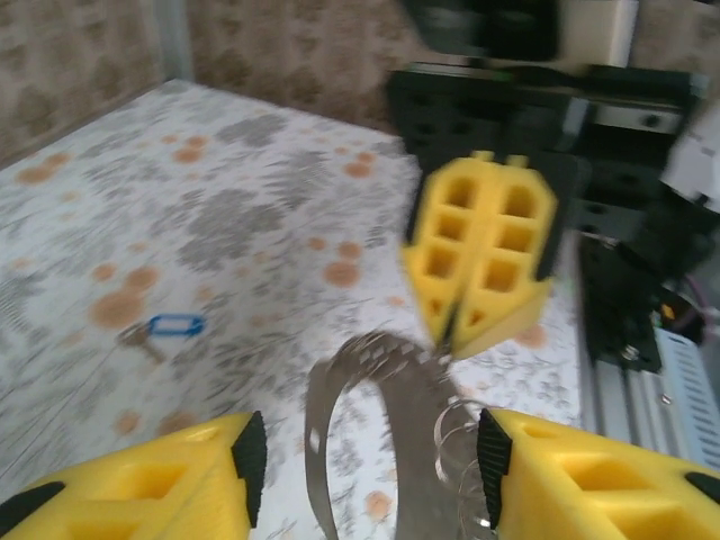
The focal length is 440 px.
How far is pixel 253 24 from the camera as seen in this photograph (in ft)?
2.419

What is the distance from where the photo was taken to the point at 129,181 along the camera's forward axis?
1.809 feet

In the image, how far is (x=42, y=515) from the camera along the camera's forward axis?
5.8 centimetres

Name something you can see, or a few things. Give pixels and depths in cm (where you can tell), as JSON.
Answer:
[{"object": "keyring", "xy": [412, 419]}, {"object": "keys", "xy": [169, 327], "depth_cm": 39.9}]

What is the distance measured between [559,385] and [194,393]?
0.325 metres

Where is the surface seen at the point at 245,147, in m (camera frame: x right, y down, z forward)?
(-0.173, -0.180, 0.642)

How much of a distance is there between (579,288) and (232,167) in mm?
473

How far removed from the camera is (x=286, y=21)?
71.8cm

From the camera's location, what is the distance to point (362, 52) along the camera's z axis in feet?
2.334

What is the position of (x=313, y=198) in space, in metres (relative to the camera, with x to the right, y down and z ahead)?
(-0.066, -0.094, 0.571)

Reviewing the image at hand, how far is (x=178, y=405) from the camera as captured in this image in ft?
1.138

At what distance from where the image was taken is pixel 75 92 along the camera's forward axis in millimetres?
653

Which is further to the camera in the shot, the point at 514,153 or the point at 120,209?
the point at 120,209

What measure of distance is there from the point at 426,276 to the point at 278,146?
1.852 feet

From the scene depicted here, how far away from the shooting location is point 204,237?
493mm

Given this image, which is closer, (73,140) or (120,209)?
(120,209)

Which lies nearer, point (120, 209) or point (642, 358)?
point (642, 358)

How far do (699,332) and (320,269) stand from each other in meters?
0.423
